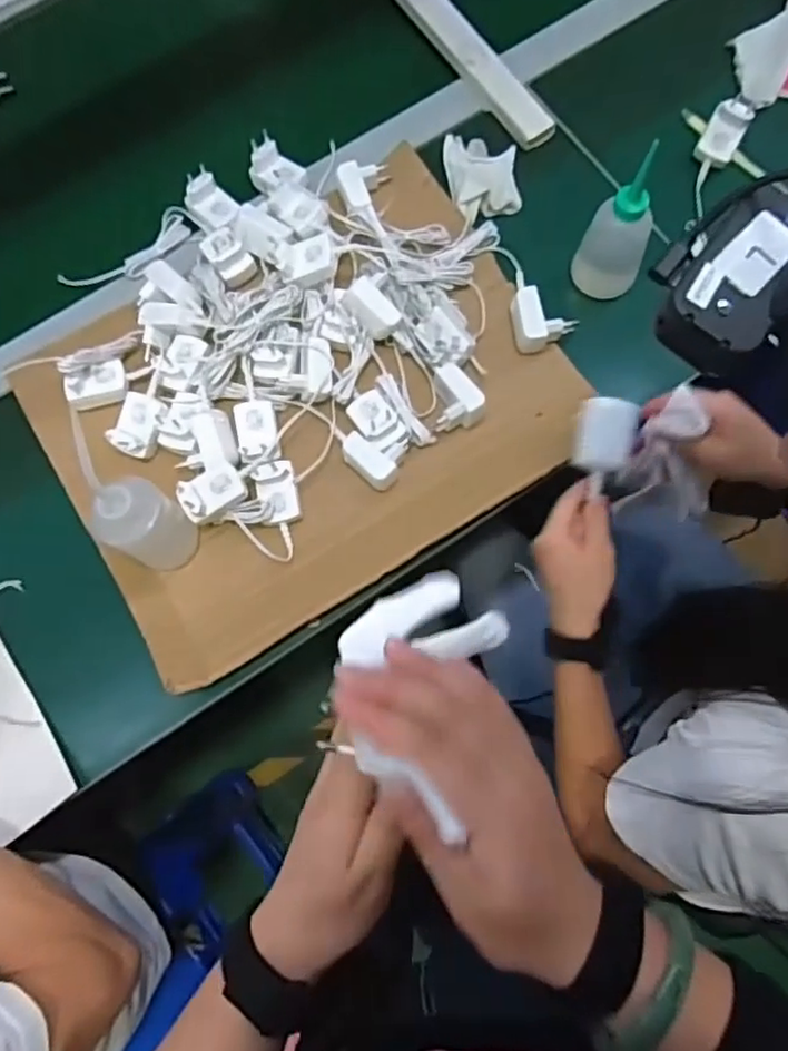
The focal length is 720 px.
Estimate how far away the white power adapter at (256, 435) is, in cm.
70.1
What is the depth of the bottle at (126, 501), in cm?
63.3
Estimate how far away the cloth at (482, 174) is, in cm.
79.5
